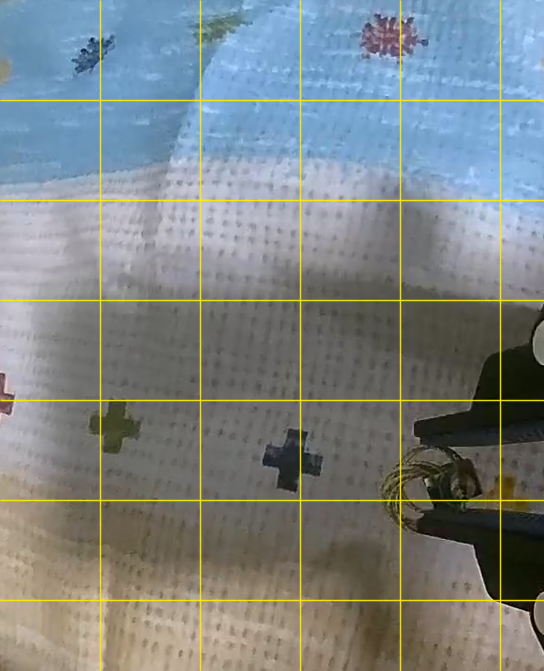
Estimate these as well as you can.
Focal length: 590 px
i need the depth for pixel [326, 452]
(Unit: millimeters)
154 mm.
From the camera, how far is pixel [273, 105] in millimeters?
175 mm.
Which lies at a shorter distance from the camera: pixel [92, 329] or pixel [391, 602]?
Pixel [391, 602].
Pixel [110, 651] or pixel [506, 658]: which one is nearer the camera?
Pixel [506, 658].
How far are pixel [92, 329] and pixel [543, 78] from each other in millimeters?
162 mm.
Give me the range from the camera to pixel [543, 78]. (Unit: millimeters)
156 mm.
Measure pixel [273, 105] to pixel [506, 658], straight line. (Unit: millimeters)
174 mm.
